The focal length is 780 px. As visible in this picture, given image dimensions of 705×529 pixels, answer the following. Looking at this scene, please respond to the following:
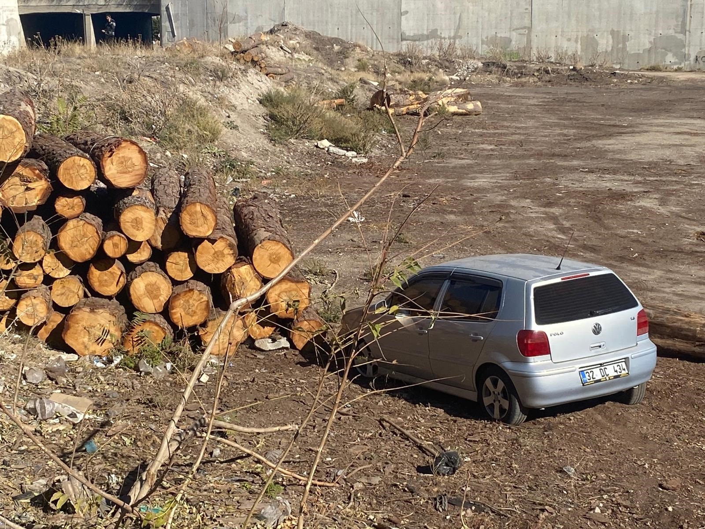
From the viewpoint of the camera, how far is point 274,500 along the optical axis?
16.9ft

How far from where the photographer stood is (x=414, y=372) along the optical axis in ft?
25.8

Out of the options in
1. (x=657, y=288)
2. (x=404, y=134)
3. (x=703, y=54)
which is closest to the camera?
(x=657, y=288)

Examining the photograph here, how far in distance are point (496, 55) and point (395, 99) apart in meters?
18.9

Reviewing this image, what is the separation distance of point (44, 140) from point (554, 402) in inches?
242

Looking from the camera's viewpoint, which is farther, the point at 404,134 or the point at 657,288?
the point at 404,134

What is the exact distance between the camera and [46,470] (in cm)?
548

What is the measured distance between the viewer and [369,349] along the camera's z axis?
866 cm

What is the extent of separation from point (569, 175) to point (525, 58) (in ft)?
88.8

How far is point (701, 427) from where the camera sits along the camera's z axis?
6.94 meters

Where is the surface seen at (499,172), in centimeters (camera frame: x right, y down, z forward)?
(377, -238, 2005)

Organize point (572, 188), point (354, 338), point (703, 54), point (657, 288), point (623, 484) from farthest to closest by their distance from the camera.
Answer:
point (703, 54) > point (572, 188) > point (657, 288) > point (623, 484) > point (354, 338)

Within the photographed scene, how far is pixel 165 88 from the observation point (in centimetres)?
2008

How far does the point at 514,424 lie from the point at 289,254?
10.7 ft

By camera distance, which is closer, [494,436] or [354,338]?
[354,338]

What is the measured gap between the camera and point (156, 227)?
8.56m

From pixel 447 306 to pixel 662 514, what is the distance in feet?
8.82

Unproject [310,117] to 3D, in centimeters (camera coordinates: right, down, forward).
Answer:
(-118, -416, 2197)

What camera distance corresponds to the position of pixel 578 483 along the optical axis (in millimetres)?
5922

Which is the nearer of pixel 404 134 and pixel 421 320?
pixel 421 320

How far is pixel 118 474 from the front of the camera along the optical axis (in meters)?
5.45

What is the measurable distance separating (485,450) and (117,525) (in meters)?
3.58

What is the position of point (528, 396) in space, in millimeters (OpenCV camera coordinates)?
(1504, 1124, 6648)
